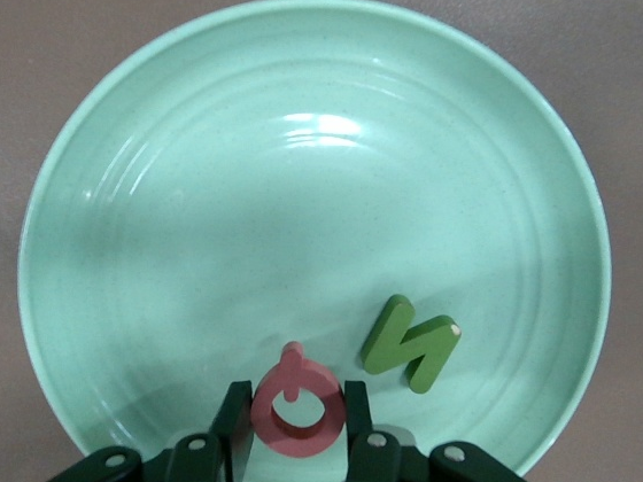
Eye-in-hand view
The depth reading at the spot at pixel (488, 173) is 0.155 m.
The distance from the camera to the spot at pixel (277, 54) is 0.142 m.
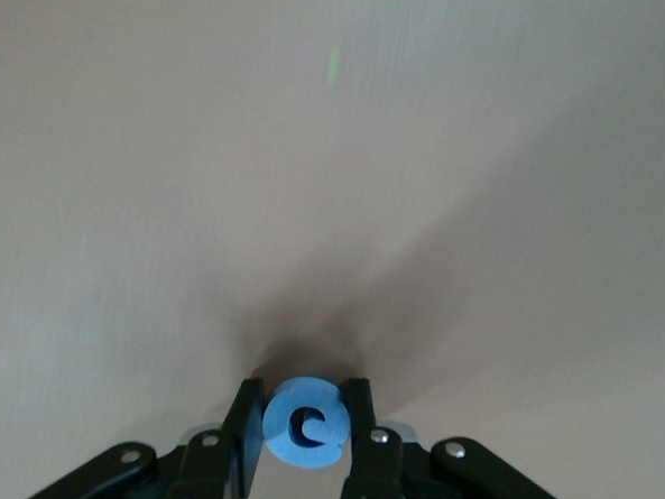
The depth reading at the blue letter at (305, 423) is 0.145 m.
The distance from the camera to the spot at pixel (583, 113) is 0.147 m.
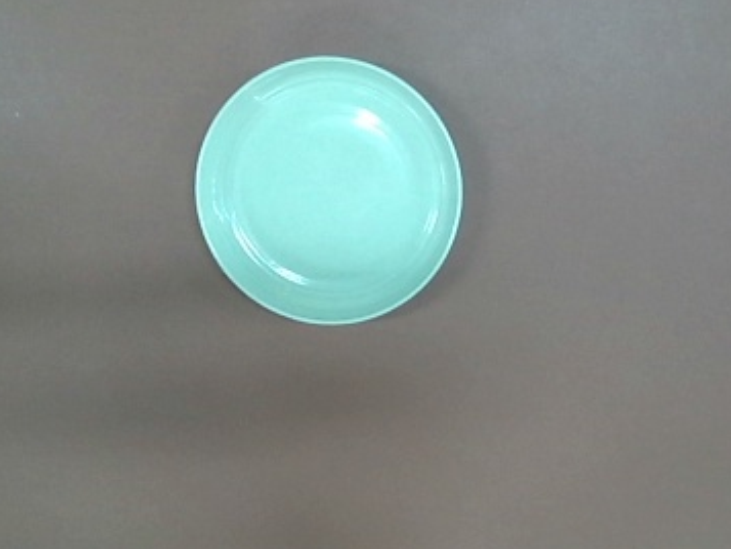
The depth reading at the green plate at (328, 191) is 0.611 m.
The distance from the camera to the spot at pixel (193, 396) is 0.655 m.
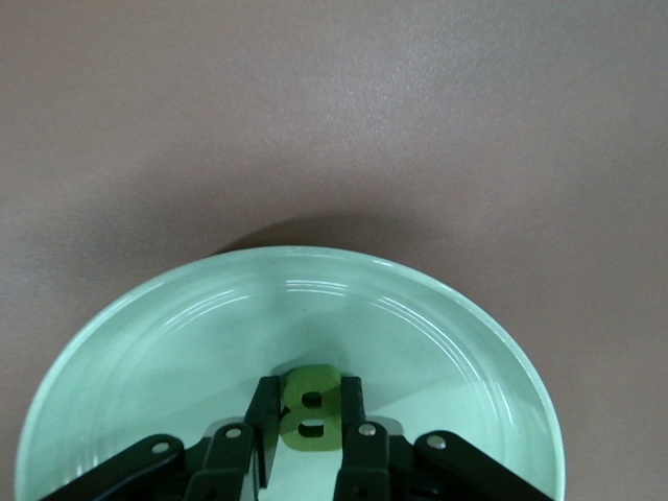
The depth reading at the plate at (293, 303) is 0.149 m.
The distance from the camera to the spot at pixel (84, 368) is 0.140 m.
